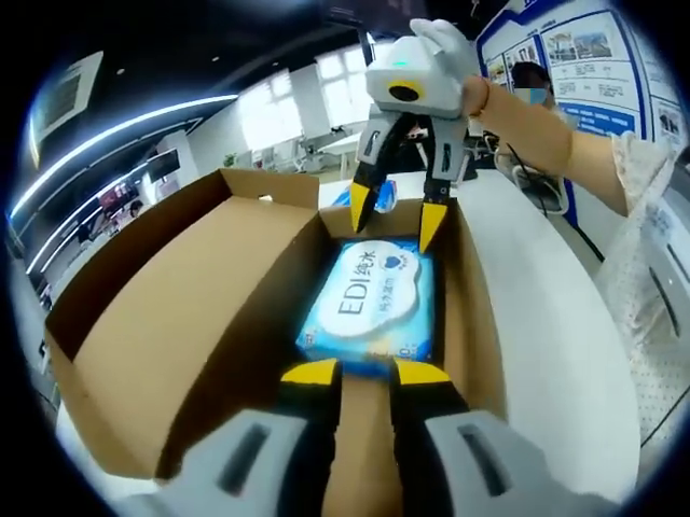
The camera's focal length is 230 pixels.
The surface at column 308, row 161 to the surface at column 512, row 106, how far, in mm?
Roughly 4237 millimetres.
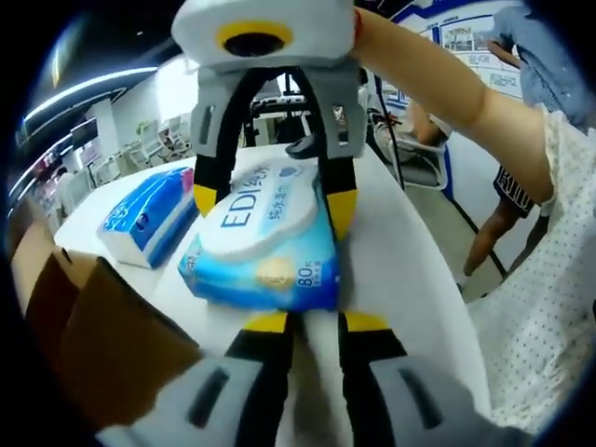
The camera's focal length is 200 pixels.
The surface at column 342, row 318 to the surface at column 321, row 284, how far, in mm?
Roughly 25 millimetres.
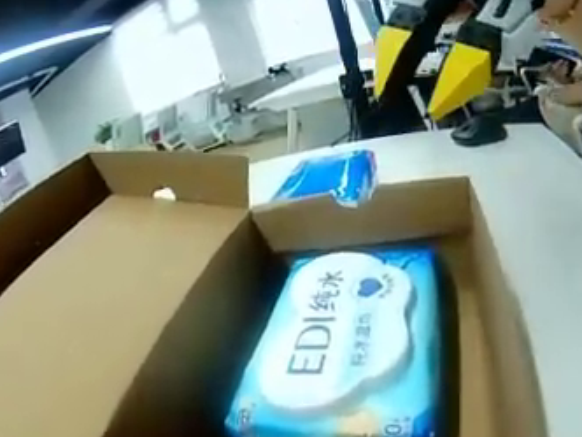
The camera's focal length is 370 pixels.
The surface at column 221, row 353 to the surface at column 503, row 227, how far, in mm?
Roughly 270 millimetres.
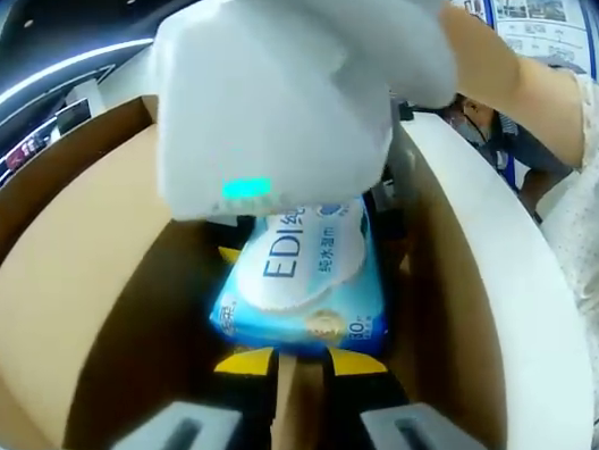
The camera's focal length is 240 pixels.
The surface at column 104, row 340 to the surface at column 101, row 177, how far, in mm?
Roughly 143 millimetres.
